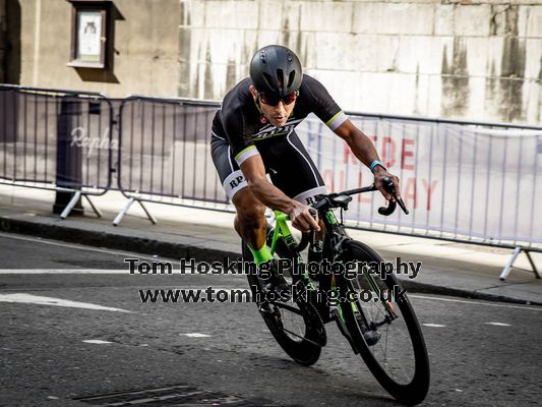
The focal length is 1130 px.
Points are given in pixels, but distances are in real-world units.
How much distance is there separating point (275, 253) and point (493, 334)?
1.83m

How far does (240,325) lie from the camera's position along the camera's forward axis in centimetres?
727

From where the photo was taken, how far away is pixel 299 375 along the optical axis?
19.6 feet

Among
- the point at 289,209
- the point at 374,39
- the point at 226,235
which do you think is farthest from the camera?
the point at 374,39

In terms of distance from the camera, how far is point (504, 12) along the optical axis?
14.0 m

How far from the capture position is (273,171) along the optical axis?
6.37 m

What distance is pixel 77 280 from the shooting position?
9.07 metres

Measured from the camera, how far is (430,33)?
14753 mm

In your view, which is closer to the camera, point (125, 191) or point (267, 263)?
point (267, 263)

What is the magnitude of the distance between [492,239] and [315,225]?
5193 millimetres

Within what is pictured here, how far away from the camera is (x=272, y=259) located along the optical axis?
627cm

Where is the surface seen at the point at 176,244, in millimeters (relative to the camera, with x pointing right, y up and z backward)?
(-915, -399, -10932)

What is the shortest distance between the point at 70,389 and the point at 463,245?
6874 mm

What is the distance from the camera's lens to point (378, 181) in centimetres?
566

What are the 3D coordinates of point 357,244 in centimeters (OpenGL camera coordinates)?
(42, -20, -548)

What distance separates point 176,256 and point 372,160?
5249 millimetres

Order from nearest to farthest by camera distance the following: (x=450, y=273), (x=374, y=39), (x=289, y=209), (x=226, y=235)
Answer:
(x=289, y=209)
(x=450, y=273)
(x=226, y=235)
(x=374, y=39)

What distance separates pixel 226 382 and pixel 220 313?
1.98 m

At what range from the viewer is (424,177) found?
418 inches

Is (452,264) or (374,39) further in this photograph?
(374,39)

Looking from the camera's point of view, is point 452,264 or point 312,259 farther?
point 452,264

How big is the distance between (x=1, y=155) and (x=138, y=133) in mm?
1946

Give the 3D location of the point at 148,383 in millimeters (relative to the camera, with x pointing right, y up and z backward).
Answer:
(-606, -891, -5607)
